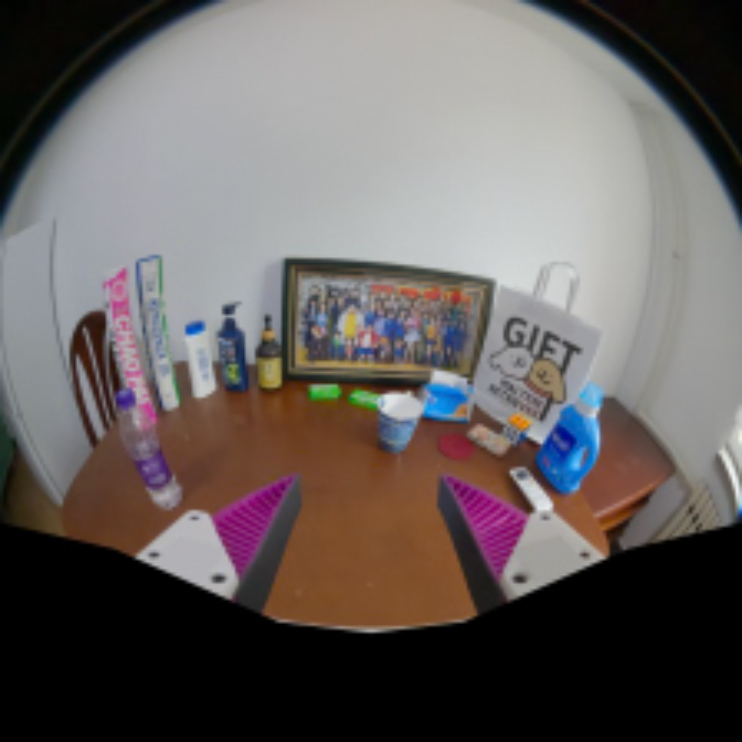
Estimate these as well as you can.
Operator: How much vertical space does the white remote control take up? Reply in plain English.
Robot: It stands 0.021 m high.
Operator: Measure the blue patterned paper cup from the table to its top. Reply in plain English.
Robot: It's 0.112 m tall.
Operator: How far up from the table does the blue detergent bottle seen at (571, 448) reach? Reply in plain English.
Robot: It stands 0.216 m high.
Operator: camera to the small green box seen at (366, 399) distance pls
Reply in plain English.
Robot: The small green box seen at (366, 399) sits about 0.743 m away.
